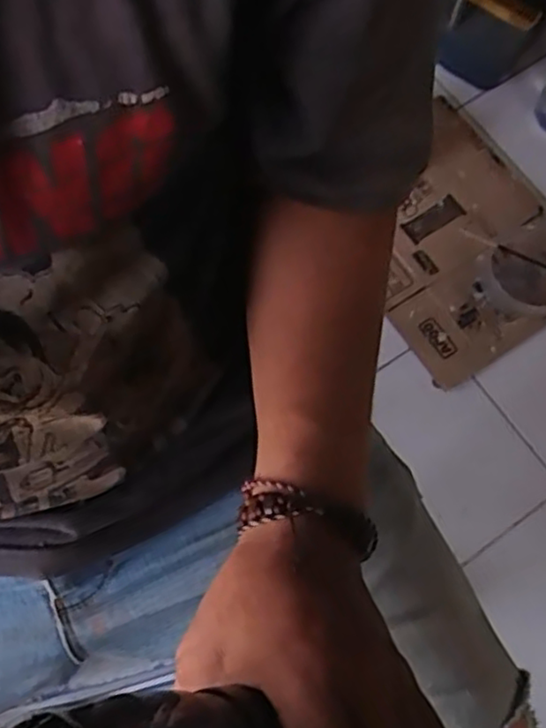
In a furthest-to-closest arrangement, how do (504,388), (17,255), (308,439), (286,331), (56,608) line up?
(504,388) > (56,608) > (286,331) > (308,439) > (17,255)

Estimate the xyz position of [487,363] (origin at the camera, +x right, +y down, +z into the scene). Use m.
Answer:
(0.324, 0.001, 1.048)

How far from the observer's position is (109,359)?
0.29 meters

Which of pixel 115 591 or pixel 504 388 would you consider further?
pixel 504 388

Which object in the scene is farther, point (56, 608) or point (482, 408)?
point (482, 408)

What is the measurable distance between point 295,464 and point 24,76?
0.545 ft

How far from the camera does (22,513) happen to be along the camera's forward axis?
13.76 inches

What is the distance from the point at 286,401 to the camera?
0.30 metres

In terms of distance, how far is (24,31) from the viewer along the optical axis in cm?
19.2

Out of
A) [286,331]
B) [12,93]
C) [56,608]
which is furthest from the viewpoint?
[56,608]

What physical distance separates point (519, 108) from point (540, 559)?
79.8 centimetres

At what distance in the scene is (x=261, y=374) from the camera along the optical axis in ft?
1.09

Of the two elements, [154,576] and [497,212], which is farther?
[497,212]

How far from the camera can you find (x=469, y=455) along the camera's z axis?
1.04m

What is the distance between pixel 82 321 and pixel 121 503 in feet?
0.37

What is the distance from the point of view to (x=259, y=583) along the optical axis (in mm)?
255

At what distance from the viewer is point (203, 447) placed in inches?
15.16

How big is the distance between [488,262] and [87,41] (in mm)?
970

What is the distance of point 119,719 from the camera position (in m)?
0.25

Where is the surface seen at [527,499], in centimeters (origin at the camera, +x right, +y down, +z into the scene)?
(37.2, 19.8, 99.0)

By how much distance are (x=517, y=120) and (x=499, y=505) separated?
0.70 metres

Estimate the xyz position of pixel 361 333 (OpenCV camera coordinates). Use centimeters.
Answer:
(4.2, -1.3, 32.8)

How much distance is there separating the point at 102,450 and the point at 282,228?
0.446 ft
